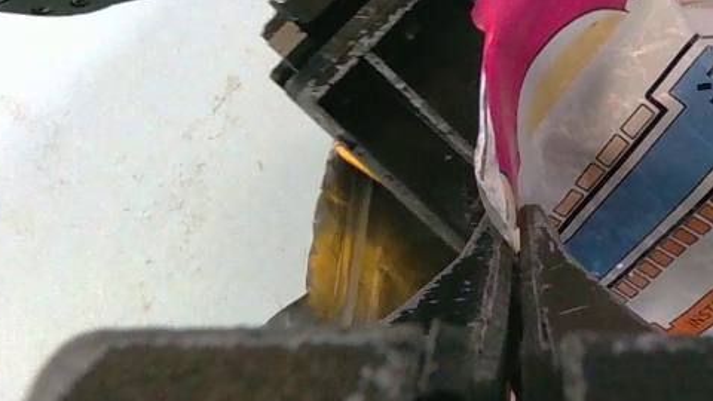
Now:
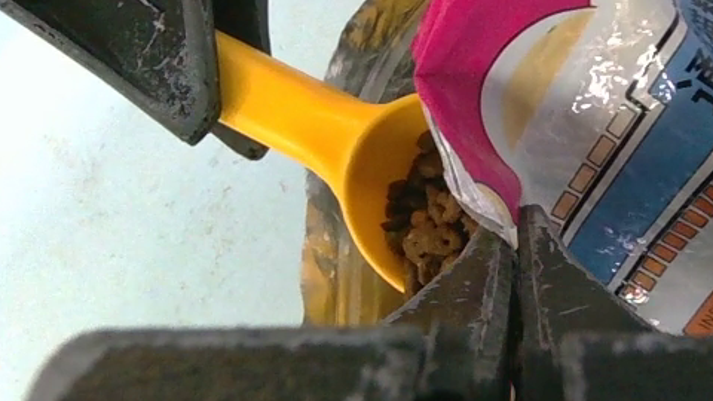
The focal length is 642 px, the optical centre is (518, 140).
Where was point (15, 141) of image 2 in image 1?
out of view
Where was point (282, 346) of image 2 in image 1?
on the gripper
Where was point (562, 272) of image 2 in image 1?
on the gripper
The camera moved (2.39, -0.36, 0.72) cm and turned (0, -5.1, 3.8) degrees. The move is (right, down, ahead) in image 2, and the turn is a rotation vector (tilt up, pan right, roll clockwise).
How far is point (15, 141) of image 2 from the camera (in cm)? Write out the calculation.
Match in image 1: out of view, so can't triangulate
Depth ≈ 43.2 cm
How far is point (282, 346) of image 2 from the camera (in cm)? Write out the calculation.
Match in image 1: it moves with the camera, so can't triangulate
Depth ≈ 3.5 cm
